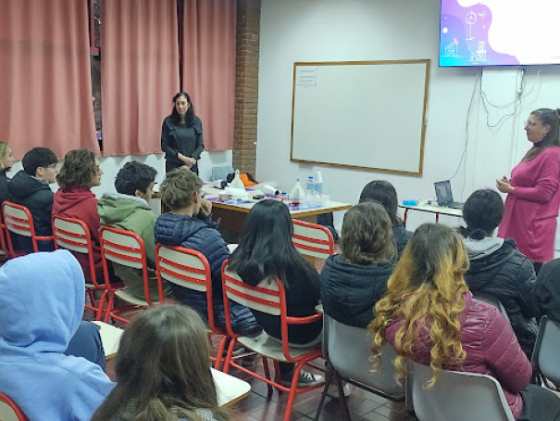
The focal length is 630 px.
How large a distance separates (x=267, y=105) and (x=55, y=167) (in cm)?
379

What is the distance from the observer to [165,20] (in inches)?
270

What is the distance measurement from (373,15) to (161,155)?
2.80 metres

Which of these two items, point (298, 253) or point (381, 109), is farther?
point (381, 109)

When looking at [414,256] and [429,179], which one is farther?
[429,179]

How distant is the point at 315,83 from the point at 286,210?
4.83m

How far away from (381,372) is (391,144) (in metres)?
4.63

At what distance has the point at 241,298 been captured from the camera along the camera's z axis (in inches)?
106

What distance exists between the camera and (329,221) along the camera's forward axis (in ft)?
18.2

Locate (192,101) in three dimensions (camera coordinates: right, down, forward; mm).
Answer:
(-1032, -1277, 7327)

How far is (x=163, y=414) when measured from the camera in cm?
111

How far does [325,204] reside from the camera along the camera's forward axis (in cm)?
525

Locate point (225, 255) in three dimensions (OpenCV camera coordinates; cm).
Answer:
(-26, 21, 297)

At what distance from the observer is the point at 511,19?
5.67m

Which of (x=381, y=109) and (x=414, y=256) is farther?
(x=381, y=109)

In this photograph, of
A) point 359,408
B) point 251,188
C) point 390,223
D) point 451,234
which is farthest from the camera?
point 251,188

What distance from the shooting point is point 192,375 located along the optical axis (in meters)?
1.20

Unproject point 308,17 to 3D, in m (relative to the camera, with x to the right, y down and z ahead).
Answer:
(0.33, -2.22, 7.23)

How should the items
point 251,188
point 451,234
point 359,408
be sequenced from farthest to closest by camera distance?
1. point 251,188
2. point 359,408
3. point 451,234

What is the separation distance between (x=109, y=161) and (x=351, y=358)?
484cm

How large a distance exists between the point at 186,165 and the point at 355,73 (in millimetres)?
2173

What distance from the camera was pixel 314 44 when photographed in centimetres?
722

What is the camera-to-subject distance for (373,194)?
349 centimetres
